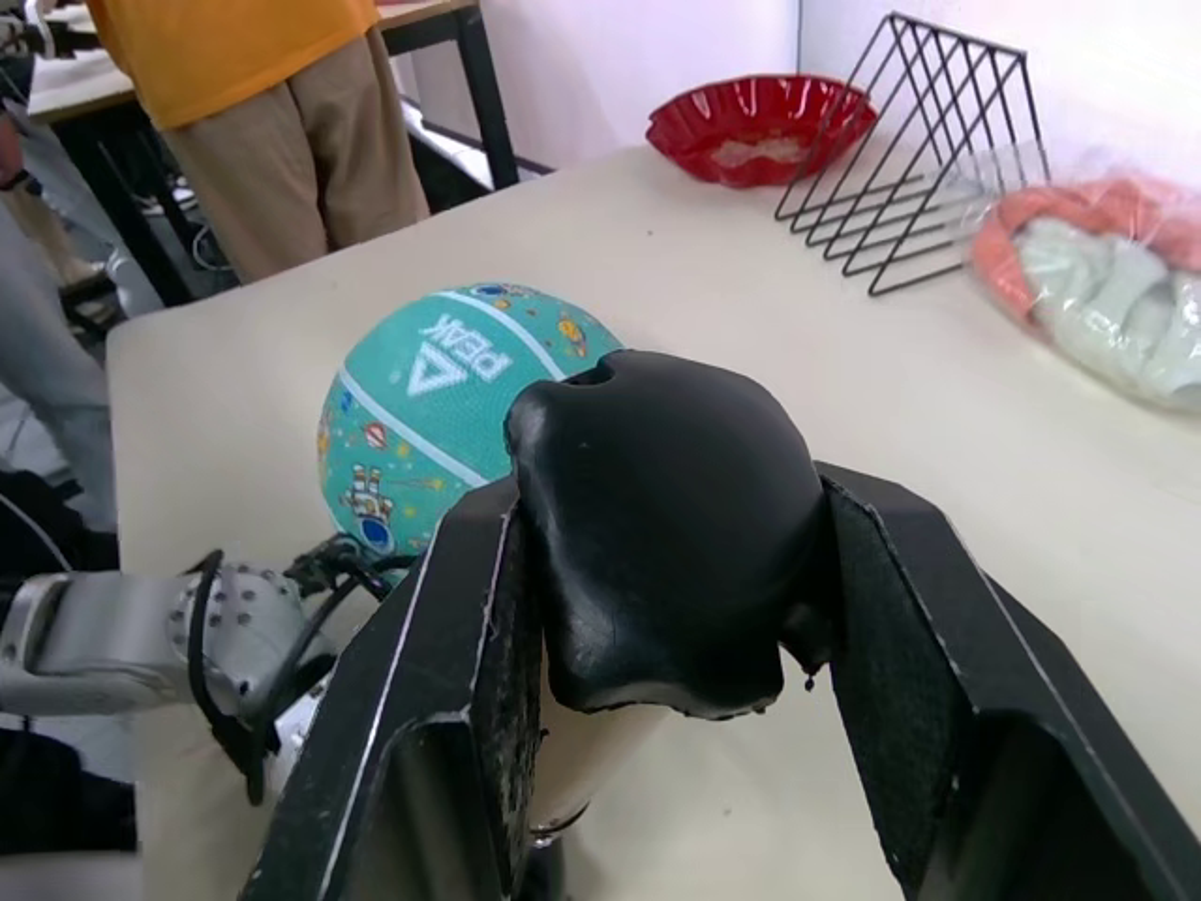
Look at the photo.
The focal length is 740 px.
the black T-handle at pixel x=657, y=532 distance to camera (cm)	7.8
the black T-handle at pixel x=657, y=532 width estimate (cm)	3.3
